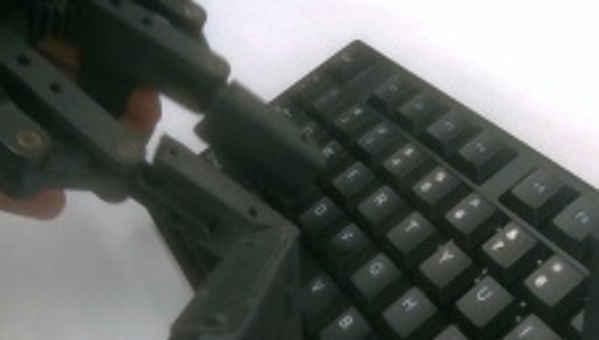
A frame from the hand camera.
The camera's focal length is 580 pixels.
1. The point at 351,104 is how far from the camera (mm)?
254
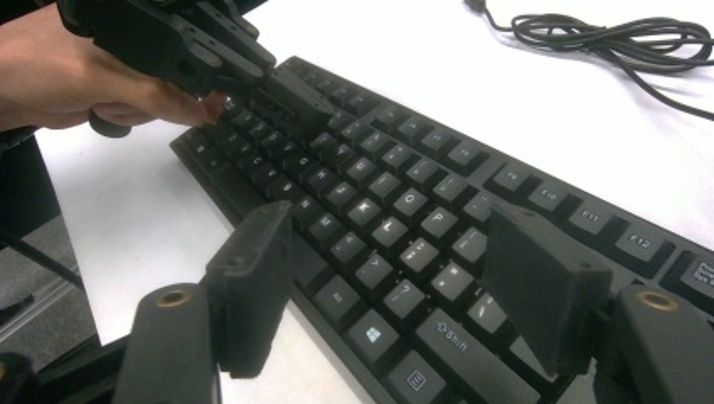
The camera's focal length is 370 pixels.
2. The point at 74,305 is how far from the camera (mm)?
1077
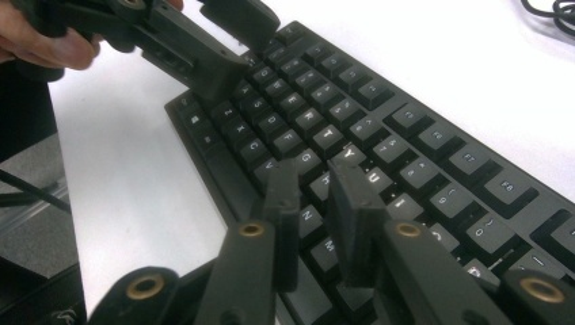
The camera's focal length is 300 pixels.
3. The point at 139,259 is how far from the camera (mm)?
177
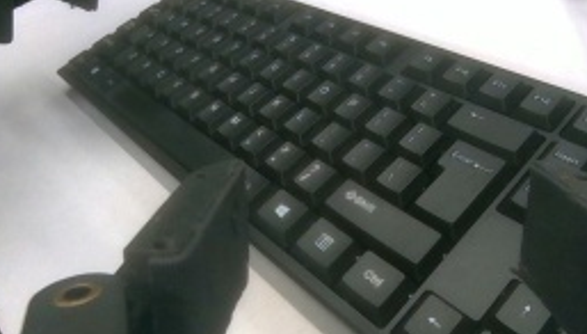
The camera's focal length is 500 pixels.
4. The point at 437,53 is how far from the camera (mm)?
225
